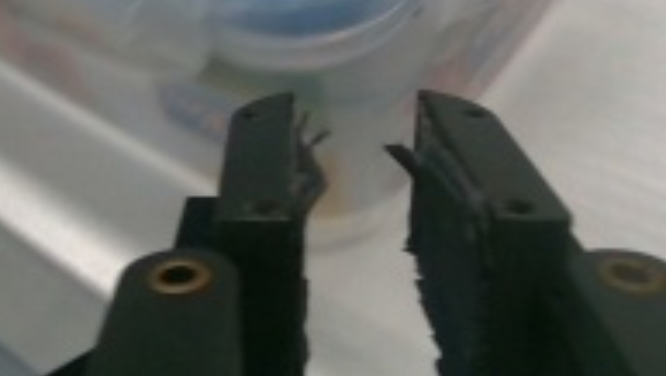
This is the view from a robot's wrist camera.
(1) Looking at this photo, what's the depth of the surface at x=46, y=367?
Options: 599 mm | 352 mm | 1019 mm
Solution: 352 mm
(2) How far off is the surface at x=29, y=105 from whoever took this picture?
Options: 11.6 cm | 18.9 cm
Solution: 18.9 cm
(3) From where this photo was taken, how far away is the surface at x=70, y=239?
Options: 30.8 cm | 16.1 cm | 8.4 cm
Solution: 16.1 cm
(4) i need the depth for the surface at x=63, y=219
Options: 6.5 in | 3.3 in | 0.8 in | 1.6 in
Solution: 6.5 in
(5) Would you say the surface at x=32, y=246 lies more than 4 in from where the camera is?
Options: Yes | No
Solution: Yes
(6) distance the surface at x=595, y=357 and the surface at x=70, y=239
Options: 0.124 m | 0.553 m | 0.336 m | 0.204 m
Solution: 0.124 m
